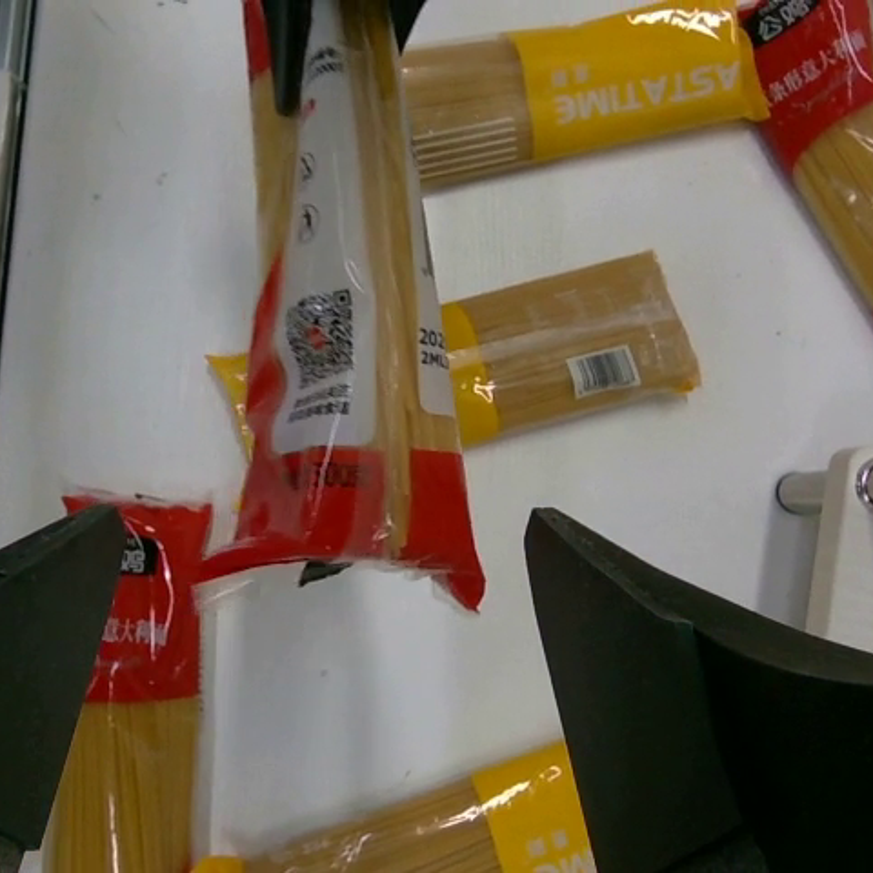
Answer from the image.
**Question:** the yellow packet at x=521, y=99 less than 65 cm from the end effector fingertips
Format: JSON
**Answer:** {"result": true}

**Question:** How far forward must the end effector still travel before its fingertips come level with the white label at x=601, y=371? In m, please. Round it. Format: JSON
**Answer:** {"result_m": 0.20}

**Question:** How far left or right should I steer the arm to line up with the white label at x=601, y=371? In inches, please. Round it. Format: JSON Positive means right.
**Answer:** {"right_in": 6}

